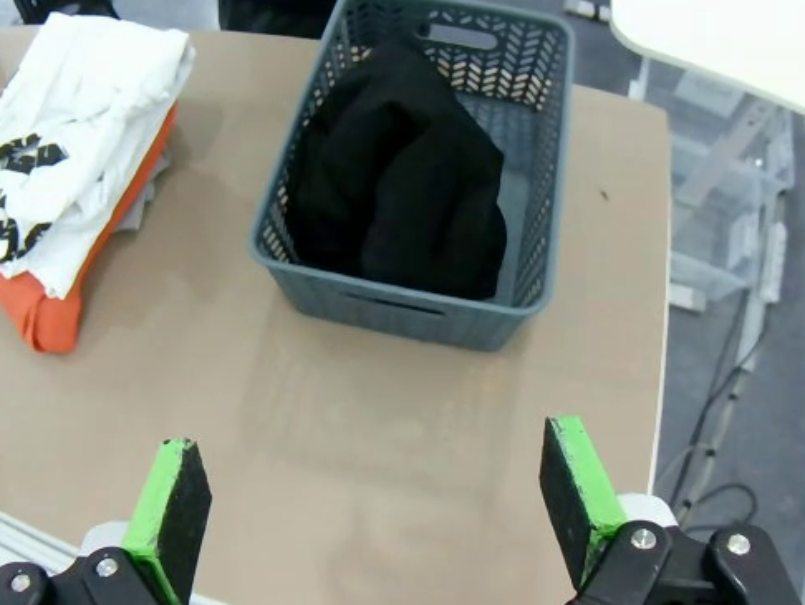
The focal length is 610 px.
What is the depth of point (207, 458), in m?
0.49
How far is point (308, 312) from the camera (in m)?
0.52
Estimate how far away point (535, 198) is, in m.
0.54
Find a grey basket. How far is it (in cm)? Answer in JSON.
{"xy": [506, 58], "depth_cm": 57.2}
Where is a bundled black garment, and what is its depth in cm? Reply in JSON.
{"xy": [395, 173], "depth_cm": 41.9}
